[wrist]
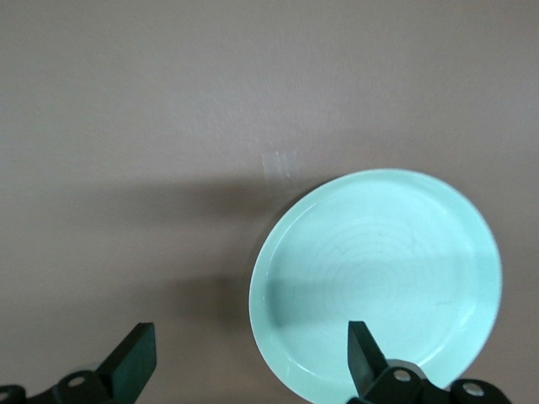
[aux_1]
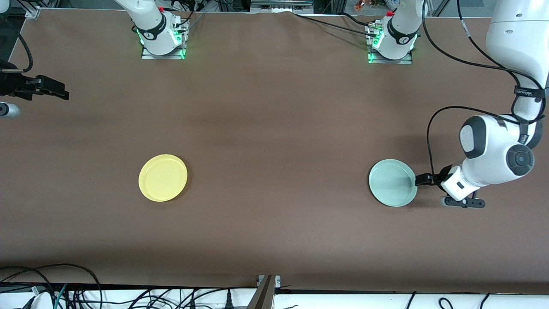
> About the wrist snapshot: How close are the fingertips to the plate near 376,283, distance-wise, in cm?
12.5
